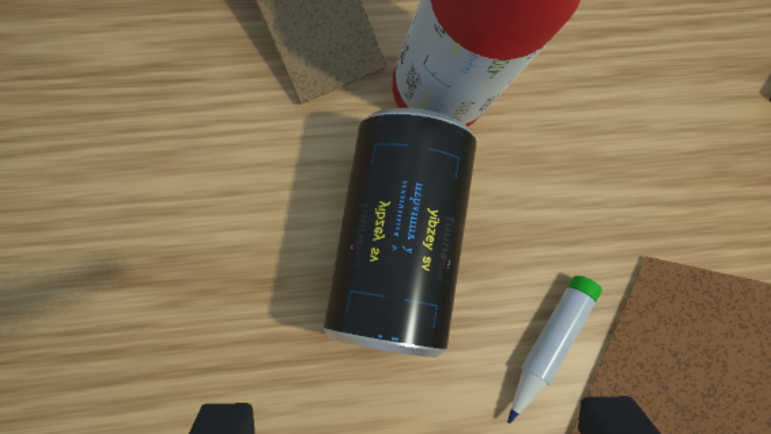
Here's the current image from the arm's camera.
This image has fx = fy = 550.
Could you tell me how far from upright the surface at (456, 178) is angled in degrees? approximately 53 degrees
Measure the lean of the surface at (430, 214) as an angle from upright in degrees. approximately 76 degrees
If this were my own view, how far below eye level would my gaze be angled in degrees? approximately 78 degrees
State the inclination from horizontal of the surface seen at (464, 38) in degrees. approximately 90 degrees
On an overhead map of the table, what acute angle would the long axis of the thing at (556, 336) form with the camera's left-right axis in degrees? approximately 57 degrees
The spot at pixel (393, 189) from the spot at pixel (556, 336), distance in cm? approximately 13 cm
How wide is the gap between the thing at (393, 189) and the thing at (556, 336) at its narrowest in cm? approximately 6 cm
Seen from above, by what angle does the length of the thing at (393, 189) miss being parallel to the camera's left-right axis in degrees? approximately 81 degrees
